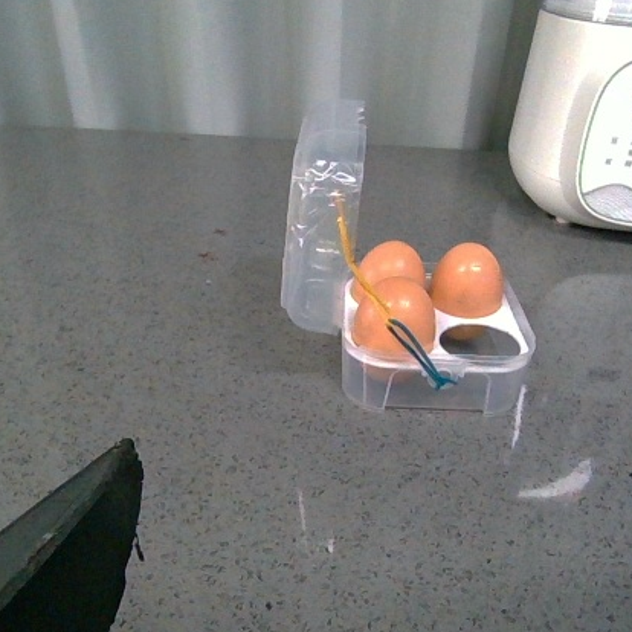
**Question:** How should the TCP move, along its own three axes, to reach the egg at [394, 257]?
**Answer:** right 2.5 centimeters / down 6.4 centimeters / forward 23.9 centimeters

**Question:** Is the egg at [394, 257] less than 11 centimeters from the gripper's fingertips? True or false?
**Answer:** false

